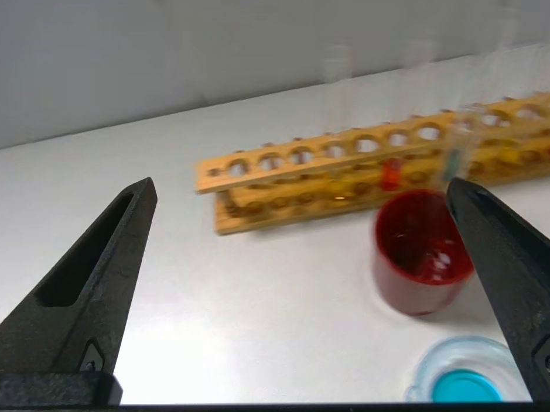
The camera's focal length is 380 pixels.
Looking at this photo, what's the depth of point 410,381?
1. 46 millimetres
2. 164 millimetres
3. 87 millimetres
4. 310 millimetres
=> 4
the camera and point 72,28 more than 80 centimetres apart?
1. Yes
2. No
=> 2
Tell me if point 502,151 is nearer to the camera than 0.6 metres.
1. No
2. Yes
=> 2
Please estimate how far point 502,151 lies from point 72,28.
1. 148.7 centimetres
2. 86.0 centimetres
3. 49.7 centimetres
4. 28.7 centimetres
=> 3
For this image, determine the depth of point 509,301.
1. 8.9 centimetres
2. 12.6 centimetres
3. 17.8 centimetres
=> 1
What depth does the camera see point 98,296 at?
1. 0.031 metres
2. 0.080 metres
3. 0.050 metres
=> 2
